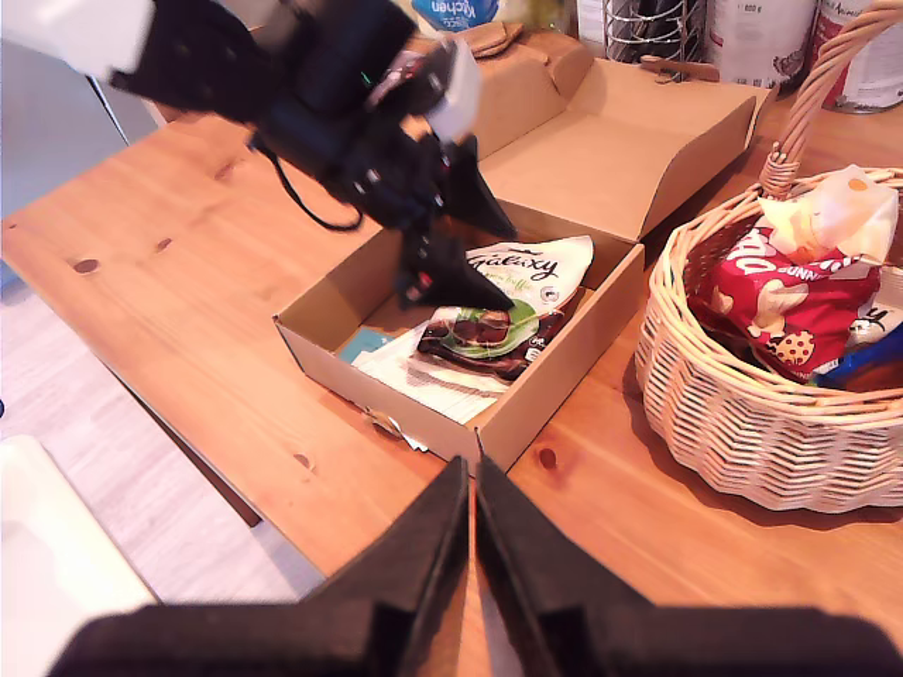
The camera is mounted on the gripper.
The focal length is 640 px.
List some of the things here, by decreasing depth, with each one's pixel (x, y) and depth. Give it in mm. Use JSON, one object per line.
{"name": "black wire basket", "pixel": [673, 30], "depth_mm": 682}
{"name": "cardboard box", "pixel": [572, 143], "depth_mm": 605}
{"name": "white paper", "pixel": [395, 364], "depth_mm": 503}
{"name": "red snack bag", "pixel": [796, 319], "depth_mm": 349}
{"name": "wicker basket", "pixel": [759, 435], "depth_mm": 322}

